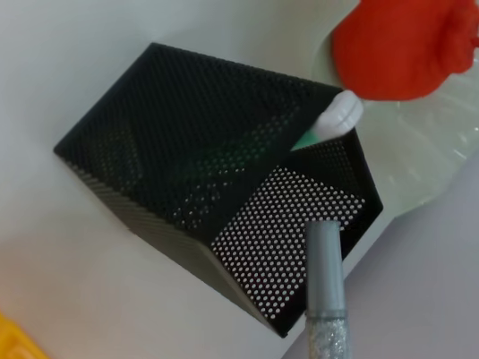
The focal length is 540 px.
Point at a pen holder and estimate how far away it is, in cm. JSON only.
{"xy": [219, 170], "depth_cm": 18.5}
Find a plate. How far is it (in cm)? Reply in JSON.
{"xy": [406, 152], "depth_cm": 37.9}
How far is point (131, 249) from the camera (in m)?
0.294
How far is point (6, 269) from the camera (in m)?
0.250
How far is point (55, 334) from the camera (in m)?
0.282
